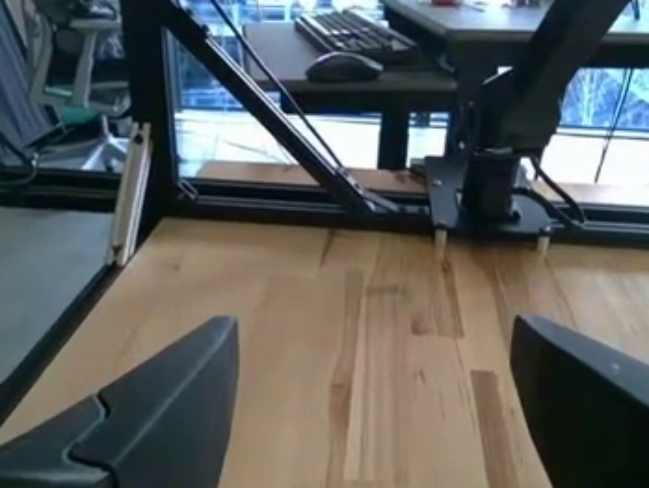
In this photo, does the surface at (x=264, y=164) lie less than 40cm from the point the shot was taken from? Yes or no?

no

For this photo, is the surface at (x=251, y=244) or the surface at (x=447, y=481) closer to the camera?

the surface at (x=447, y=481)

Depth of the surface at (x=404, y=351) from the viewer? (Unit: cm)

about 48cm

Using depth, how far is the surface at (x=264, y=164) from the surface at (x=404, y=351)? (Unit: cm)

about 39cm

Could you work out the distance between the surface at (x=480, y=349) and the surface at (x=251, y=244)? (Unit: cm)

about 26cm

